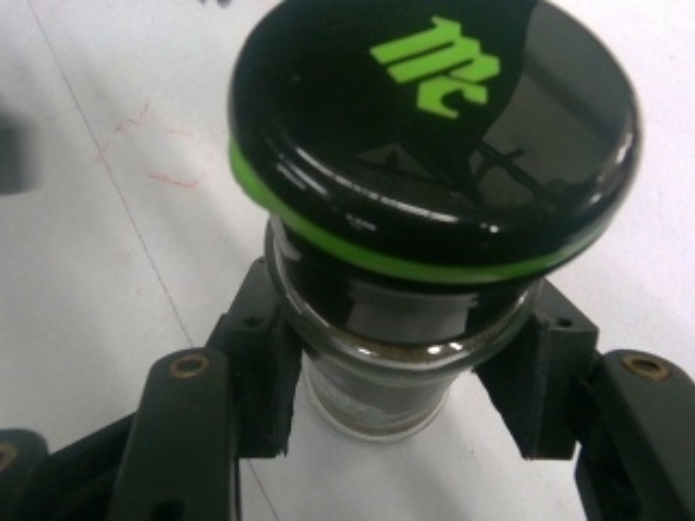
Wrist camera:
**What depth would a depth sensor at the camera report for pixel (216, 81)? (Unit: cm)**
19.9 cm.

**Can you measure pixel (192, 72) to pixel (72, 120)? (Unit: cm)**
5.2 cm.

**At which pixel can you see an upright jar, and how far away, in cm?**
(405, 326), 5.0 cm

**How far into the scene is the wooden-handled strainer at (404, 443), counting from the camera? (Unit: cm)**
This image doesn't seem to have a wooden-handled strainer in it.

